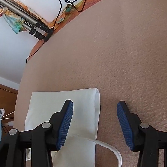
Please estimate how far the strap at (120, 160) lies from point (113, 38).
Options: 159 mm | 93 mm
159 mm
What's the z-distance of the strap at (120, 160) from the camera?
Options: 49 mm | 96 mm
96 mm
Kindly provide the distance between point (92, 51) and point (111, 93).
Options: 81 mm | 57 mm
81 mm
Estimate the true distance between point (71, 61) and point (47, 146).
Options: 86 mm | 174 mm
174 mm
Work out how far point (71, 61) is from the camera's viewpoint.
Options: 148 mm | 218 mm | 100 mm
218 mm
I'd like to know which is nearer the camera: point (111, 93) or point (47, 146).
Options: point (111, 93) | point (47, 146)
point (47, 146)
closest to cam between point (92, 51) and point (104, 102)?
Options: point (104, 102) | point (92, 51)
point (104, 102)
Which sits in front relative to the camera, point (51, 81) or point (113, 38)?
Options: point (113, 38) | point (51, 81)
point (113, 38)
